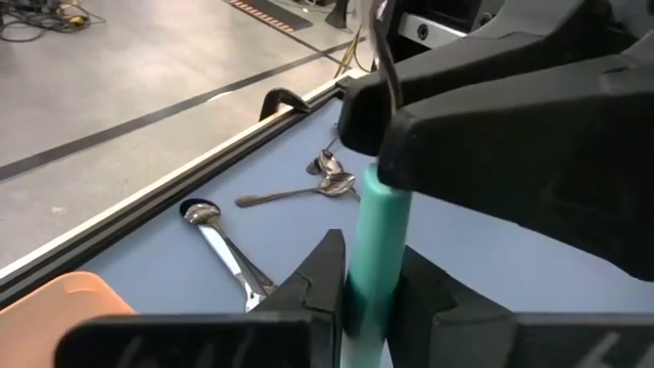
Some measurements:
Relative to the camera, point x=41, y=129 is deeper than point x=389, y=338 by 1457mm.
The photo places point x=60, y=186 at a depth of 1348mm.
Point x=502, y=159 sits 55mm from the camera.
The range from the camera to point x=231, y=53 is 2660mm.
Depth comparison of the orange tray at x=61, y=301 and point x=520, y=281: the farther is point x=520, y=281.
